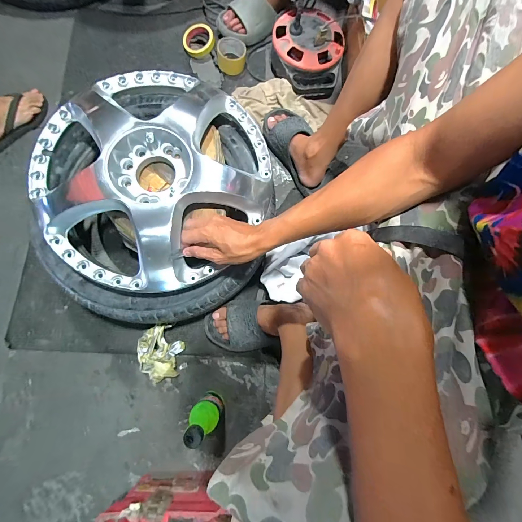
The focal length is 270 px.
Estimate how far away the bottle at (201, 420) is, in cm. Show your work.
Edges: (217, 393), (188, 448)
Physical size ~ 12.1 cm
Apparent size = sqrt((217 - 188)**2 + (448 - 393)**2) = 62 px
Distance from the camera = focal length * physical size / apparent size = 270 * 12.1 / 62 = 52.7 cm
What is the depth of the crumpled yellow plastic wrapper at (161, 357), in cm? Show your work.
Edges: (159, 325), (159, 382)
Physical size ~ 13.1 cm
Apparent size = 382 - 325 = 57 px
Distance from the camera = focal length * physical size / apparent size = 270 * 13.1 / 57 = 62.1 cm
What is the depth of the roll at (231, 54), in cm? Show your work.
Edges: (231, 37), (231, 76)
Physical size ~ 11.7 cm
Apparent size = 76 - 37 = 39 px
Distance from the camera = focal length * physical size / apparent size = 270 * 11.7 / 39 = 81.0 cm
